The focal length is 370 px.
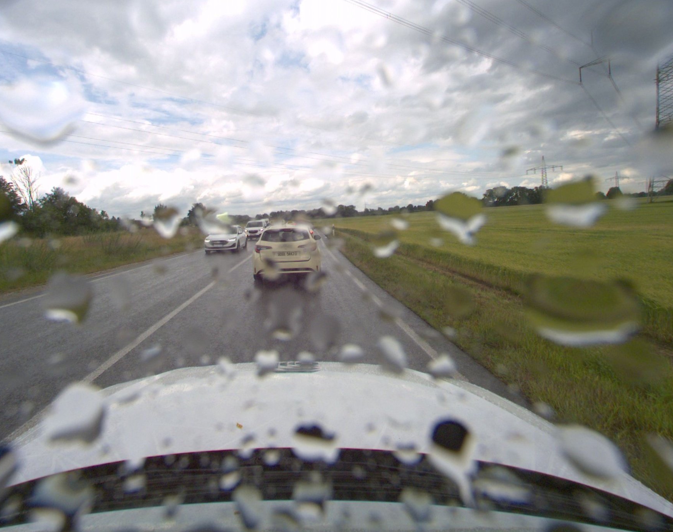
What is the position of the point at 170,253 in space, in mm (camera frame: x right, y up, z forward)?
(-9482, 673, 20169)

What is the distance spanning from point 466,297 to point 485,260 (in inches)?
238

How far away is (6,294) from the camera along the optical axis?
7.96m

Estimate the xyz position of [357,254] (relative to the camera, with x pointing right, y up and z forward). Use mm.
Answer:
(726, 484, 15451)

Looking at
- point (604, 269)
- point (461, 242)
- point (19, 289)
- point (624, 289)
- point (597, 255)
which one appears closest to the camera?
point (624, 289)

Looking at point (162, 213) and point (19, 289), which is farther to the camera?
point (162, 213)

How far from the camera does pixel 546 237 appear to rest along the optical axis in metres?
26.3

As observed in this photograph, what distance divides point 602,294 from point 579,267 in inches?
164

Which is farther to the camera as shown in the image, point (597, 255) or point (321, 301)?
point (597, 255)

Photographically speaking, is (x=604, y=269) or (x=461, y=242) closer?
(x=604, y=269)

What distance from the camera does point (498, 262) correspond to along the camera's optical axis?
1290 centimetres

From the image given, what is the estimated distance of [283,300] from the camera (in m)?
8.81

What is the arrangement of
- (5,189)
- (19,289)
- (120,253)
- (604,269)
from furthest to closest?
1. (5,189)
2. (120,253)
3. (604,269)
4. (19,289)

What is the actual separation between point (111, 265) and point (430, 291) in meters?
13.1

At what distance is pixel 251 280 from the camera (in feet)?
30.4

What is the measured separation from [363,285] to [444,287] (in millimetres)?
1700

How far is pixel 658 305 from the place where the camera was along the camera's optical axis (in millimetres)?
7410

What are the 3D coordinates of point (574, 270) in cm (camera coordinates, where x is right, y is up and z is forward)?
(646, -4, 1162)

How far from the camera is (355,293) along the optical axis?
313 inches

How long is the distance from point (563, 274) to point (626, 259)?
4471 millimetres

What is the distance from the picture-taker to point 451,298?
757 cm

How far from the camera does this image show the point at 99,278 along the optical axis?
1020 cm

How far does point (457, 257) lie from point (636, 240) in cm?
1237
